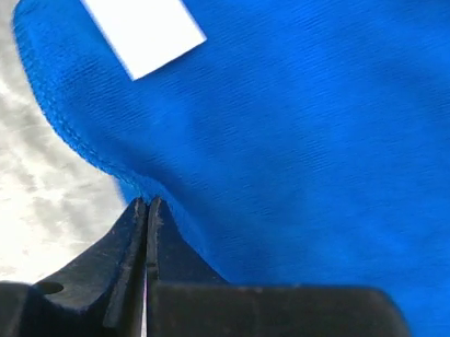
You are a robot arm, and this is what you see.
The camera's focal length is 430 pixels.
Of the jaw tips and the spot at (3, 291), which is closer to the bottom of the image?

The spot at (3, 291)

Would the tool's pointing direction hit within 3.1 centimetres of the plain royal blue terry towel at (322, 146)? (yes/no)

No

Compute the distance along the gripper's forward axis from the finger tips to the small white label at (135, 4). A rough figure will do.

5 centimetres

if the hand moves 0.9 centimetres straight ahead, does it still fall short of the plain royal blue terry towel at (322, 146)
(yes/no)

Yes

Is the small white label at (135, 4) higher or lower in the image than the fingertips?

Higher

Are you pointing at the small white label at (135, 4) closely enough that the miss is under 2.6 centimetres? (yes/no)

No

